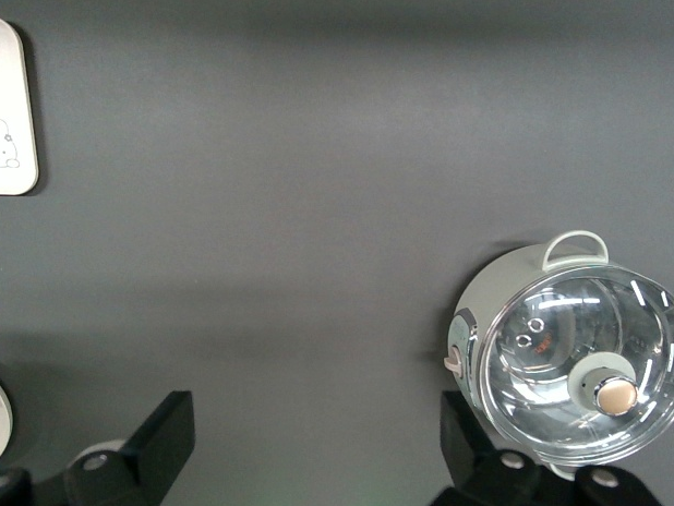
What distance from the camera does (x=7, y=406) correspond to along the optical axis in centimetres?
61.7

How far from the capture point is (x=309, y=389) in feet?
2.03

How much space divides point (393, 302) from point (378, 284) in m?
0.03

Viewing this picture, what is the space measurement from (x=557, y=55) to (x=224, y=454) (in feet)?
2.38

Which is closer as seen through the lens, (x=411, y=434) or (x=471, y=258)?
(x=471, y=258)

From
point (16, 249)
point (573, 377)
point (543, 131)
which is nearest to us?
point (573, 377)

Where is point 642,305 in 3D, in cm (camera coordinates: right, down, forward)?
(34.5, 6.0, 47.1)

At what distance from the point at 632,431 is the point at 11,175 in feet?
2.79

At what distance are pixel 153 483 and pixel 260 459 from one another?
22.91 inches

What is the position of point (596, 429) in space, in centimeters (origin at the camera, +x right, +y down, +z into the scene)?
(31.2, 21.2, 50.1)

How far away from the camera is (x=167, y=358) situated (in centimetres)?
61.3

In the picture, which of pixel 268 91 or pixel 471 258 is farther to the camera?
pixel 471 258

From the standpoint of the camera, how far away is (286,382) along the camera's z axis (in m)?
0.62

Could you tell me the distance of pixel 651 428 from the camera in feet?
1.59

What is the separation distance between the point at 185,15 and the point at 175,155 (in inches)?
6.78

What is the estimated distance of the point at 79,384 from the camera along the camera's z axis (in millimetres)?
625

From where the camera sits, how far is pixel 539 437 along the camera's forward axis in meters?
0.49

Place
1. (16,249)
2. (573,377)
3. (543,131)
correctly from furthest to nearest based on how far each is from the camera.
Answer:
(16,249), (543,131), (573,377)

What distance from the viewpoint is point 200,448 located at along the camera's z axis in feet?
2.10

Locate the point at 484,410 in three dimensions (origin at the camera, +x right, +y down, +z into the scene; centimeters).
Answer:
(16.9, 18.0, 47.8)

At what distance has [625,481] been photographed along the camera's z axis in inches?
3.65

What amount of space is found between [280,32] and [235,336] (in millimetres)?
410

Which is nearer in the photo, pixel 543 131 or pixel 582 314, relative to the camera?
pixel 582 314
